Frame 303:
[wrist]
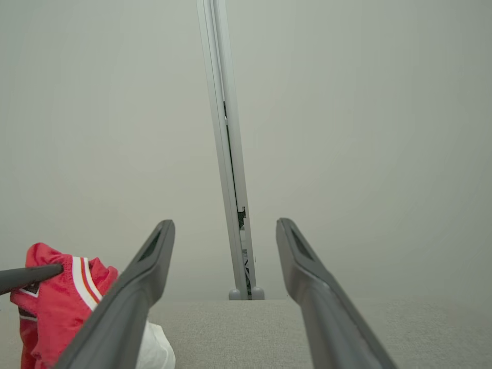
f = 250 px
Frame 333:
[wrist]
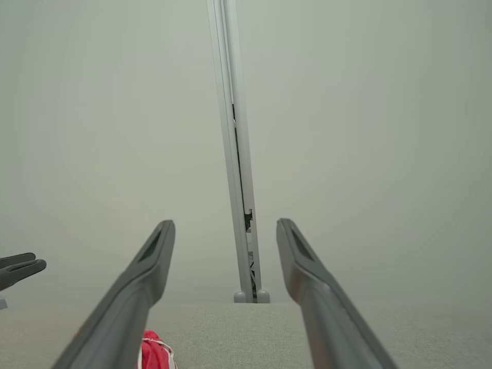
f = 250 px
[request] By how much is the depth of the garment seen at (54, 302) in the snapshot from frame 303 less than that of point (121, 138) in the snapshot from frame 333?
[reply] 22.1 in.
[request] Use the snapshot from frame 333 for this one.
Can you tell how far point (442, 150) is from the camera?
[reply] 27.0 in.
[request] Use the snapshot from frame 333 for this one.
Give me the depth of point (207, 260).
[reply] 30.6 in.
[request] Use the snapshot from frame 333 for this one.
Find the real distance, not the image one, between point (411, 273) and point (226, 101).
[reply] 27.9 in.
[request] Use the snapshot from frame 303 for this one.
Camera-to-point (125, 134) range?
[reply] 29.1 in.
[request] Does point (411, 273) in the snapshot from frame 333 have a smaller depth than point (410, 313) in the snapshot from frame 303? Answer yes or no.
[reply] No.
